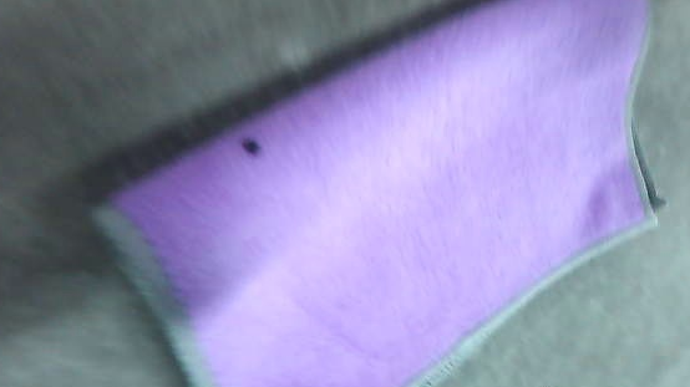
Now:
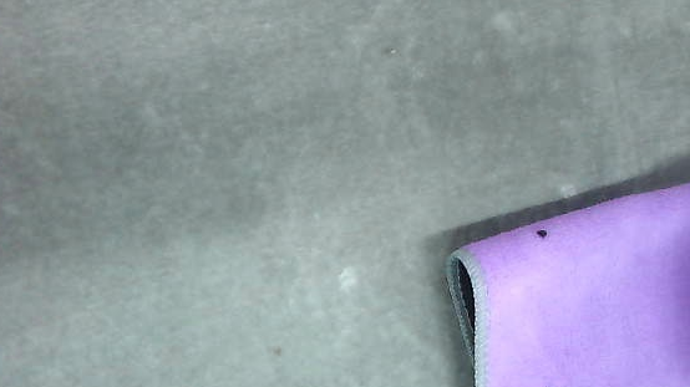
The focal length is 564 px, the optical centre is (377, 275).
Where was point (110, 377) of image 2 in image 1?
out of view
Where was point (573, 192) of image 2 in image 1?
[303, 53]
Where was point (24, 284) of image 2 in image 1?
out of view
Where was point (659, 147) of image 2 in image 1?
out of view
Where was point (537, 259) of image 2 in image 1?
[251, 194]
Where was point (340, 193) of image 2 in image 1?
out of view
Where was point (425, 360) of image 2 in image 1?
out of view
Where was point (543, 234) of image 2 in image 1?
[254, 149]
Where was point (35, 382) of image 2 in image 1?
out of view
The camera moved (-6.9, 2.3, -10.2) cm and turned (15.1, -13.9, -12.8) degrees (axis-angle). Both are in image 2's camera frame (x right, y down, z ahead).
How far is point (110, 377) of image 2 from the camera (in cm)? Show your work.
In image 1: out of view, so can't triangulate
Depth by eye ≈ 22.1 cm
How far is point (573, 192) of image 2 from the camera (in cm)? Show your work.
In image 1: (303, 53)
Lens distortion: small
Corrected for the turn = (303, 53) rotated by (-15.1, 13.9, 12.8) degrees = (473, 215)
Disparity in x = 473 − 573 = -100 px
Pixels from centre = 473 − 377 = 96 px
Depth = (focal length × move right − pixels from centre × move ahead) / disparity = (564 × (-6.9) − 96 × (-10.2)) / (-100) = (-3891.6 − (-979.2)) / (-100) = -2912.4 / (-100) = 29.1 cm
